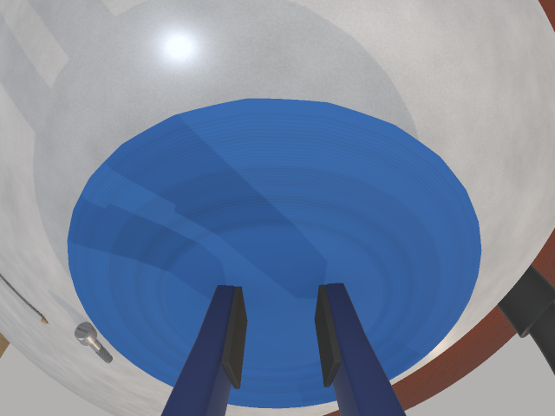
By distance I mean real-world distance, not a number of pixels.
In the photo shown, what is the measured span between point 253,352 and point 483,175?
155 mm

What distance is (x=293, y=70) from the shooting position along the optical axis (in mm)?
61

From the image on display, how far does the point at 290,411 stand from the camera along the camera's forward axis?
0.640ft

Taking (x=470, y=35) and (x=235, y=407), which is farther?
(x=235, y=407)

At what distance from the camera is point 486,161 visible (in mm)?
72

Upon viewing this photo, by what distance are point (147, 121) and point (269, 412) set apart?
0.305 meters

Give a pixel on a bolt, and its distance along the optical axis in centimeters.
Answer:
[89,338], 11.2 centimeters

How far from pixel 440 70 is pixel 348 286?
0.316ft

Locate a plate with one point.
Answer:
(273,238)

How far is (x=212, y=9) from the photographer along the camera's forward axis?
51mm

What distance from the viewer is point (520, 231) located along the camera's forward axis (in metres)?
0.090

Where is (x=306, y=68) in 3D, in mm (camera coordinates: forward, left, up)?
(61, -9, 43)

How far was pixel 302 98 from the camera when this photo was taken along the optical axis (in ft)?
0.213

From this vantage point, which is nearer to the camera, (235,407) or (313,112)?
(313,112)

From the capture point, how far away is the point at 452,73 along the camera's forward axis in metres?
0.058

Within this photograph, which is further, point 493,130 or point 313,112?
point 493,130

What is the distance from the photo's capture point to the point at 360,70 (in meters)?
0.061

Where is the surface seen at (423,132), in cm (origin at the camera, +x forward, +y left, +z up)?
(6.9, -5.3, 2.8)

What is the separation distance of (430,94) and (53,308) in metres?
0.300
